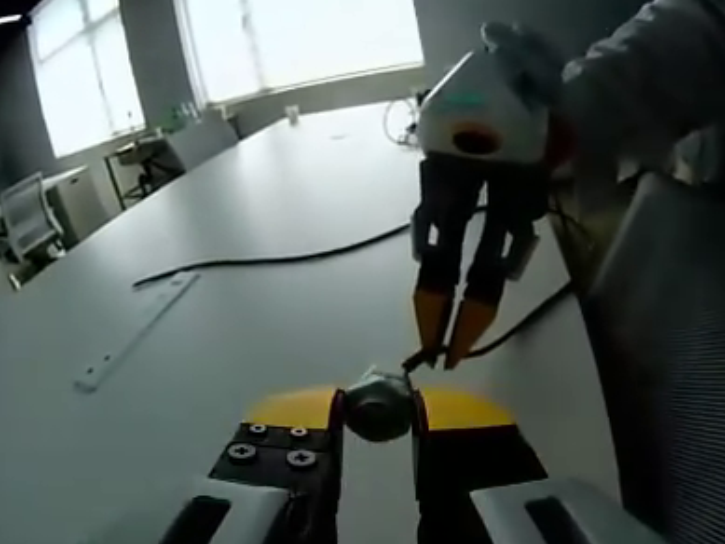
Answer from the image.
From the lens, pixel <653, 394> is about 0.250 meters away.
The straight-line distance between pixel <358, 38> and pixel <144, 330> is 2.264 meters.
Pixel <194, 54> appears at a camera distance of 2.493 meters.
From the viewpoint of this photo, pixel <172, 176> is 2.885 meters away.
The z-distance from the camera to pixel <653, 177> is 0.292 meters.
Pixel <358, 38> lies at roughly 2.151 meters from the camera.
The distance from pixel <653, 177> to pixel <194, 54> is 3.117 meters.
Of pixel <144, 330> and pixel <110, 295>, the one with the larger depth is pixel <110, 295>.
